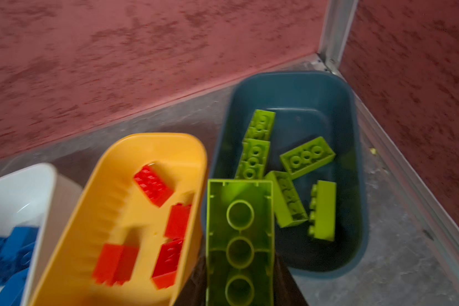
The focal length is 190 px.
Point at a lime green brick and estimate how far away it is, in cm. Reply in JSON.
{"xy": [321, 230], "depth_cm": 20.3}
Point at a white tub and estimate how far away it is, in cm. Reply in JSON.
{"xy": [33, 196], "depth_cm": 33.0}
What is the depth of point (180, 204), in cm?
25.3
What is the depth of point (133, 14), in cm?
28.3
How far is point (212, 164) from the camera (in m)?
0.228
